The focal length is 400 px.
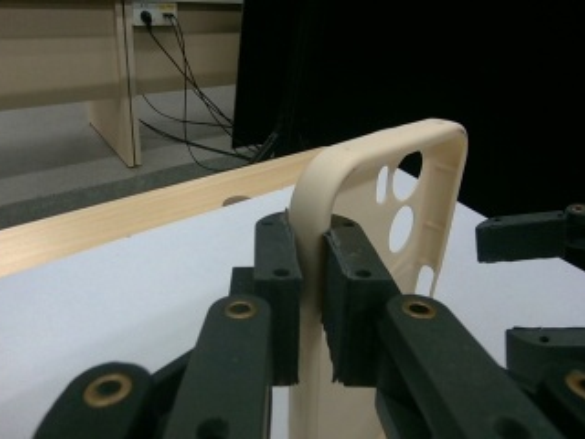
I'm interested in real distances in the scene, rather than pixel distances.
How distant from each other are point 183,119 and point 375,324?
2260 millimetres

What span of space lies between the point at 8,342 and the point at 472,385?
12.90 inches

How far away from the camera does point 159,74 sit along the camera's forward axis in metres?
1.589

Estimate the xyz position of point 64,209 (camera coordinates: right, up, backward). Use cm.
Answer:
(-86.2, 3.8, -145.2)

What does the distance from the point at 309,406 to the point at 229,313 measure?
57mm

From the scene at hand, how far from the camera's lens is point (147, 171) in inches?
69.12

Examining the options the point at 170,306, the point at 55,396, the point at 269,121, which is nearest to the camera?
the point at 55,396

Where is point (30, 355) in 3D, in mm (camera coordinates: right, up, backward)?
(-187, -97, -271)

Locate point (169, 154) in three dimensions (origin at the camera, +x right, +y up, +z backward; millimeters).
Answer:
(-603, 317, -1906)

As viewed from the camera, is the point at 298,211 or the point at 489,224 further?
the point at 489,224

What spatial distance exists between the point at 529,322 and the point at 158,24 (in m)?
1.533

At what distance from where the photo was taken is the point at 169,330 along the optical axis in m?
0.310

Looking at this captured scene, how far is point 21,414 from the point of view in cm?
23.9

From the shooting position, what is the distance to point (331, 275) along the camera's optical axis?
0.089 m

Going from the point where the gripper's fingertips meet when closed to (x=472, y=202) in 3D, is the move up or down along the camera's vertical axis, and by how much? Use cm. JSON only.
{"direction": "up", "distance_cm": 5.6}

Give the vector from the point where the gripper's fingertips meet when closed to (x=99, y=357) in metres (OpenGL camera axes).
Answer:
(-0.144, -0.093, -0.166)

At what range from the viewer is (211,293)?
13.74 inches

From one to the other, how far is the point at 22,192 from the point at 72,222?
4.405 feet

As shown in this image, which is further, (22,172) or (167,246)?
(22,172)

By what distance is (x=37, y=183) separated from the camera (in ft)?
5.107

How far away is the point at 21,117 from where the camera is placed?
1.974 m

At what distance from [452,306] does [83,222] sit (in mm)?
396

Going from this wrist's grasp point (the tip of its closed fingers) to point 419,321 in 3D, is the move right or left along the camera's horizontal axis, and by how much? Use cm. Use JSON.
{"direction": "right", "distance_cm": 1.8}

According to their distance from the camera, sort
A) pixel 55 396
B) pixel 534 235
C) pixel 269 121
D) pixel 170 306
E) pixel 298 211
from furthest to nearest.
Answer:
pixel 269 121, pixel 170 306, pixel 55 396, pixel 534 235, pixel 298 211

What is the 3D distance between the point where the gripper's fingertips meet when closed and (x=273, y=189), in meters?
0.435

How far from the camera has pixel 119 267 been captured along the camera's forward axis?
0.355m

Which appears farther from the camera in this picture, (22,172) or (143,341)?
(22,172)
